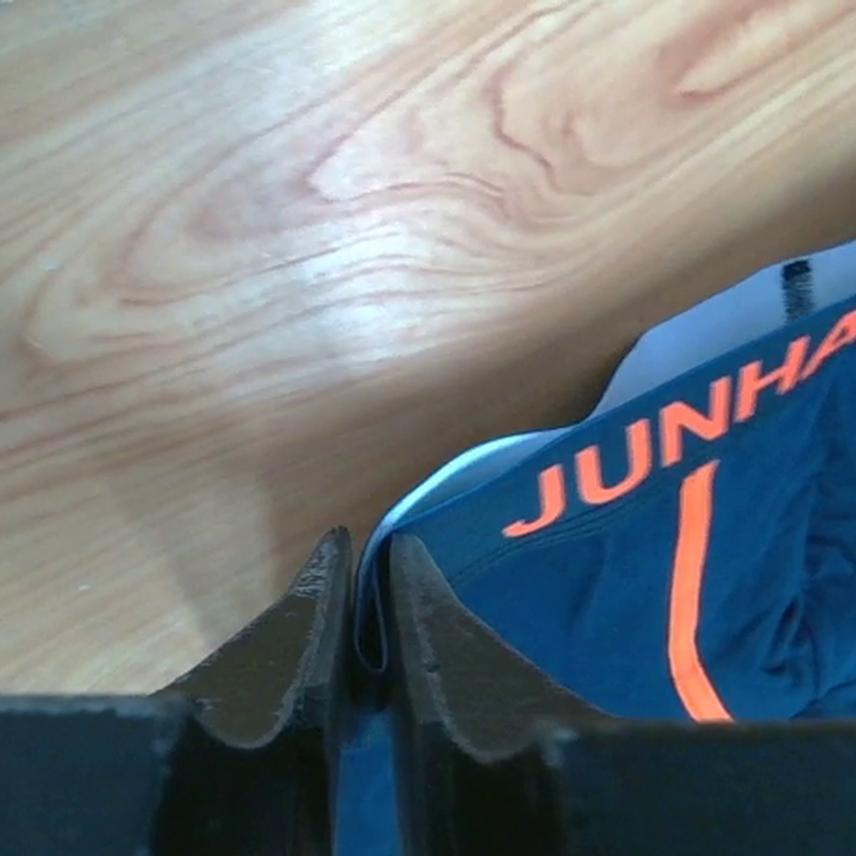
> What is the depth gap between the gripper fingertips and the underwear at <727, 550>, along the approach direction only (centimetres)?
4.1 cm.
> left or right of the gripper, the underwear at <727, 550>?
Right.
